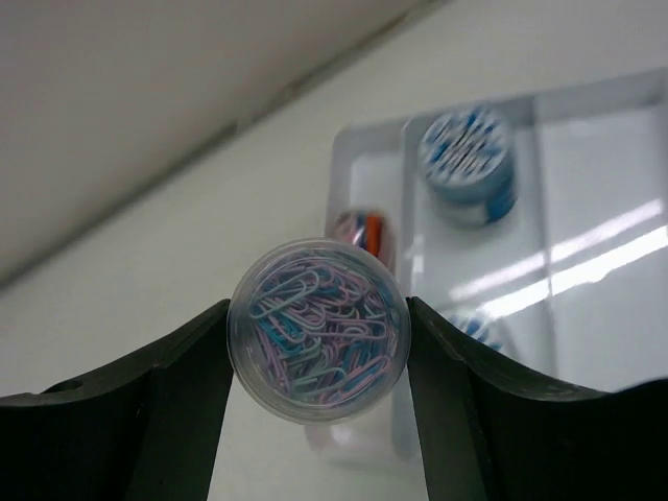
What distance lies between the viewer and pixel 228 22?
403mm

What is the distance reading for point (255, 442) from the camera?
355mm

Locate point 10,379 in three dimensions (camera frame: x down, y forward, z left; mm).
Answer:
(170, 550, 439)

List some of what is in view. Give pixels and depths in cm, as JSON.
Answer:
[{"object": "tray", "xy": [585, 188], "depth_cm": 29.6}]

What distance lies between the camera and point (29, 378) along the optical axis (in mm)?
531

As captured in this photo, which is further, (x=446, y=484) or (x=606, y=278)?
(x=606, y=278)

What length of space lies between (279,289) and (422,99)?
0.31 meters

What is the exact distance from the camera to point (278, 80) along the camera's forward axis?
0.47 metres

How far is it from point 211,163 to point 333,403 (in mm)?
429

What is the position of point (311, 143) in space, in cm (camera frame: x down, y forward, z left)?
(-11.7, 43.7, 2.6)

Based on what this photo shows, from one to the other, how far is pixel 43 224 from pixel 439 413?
0.65 m

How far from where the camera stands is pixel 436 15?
1.369 ft

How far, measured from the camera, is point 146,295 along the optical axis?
47.8 cm

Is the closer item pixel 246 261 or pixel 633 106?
pixel 633 106

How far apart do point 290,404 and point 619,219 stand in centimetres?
26.5

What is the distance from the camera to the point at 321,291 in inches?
5.49

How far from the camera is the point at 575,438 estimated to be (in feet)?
0.16

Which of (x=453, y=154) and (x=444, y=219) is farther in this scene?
(x=444, y=219)
